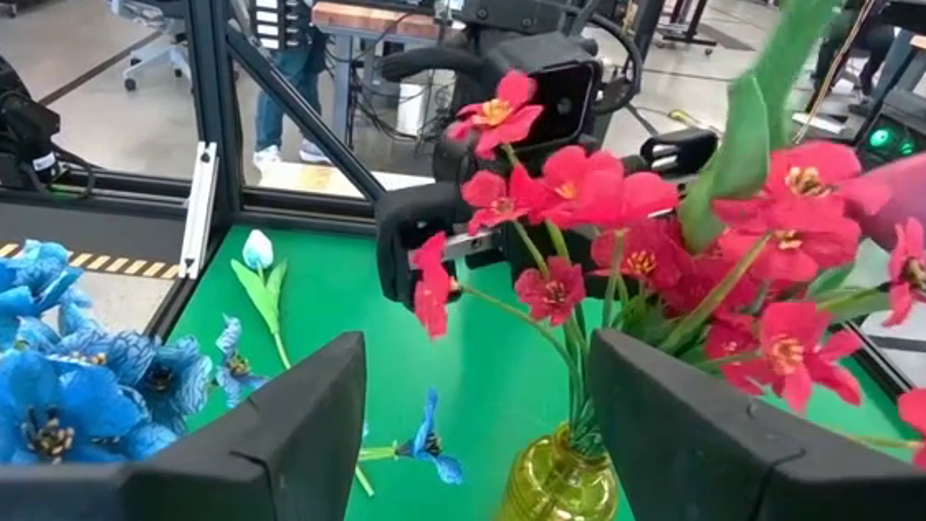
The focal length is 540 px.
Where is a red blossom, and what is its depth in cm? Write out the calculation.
Pixel: (551, 293)
Edge pixels: (530, 305), (581, 272)
Span in the image = √((581 − 530)² + (305 − 272)²) = 61 px
Physical span ≈ 2.5 cm
Distance from the camera = focal length × physical span / span in the image = 540 × 2.5 / 61 = 22.1 cm
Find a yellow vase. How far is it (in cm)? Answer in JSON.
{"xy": [556, 515], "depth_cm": 30.1}
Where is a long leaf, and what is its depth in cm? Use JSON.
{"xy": [250, 280], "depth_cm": 56.3}
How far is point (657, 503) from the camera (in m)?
0.080
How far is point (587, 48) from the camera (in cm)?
26.0
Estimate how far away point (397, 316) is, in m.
0.560
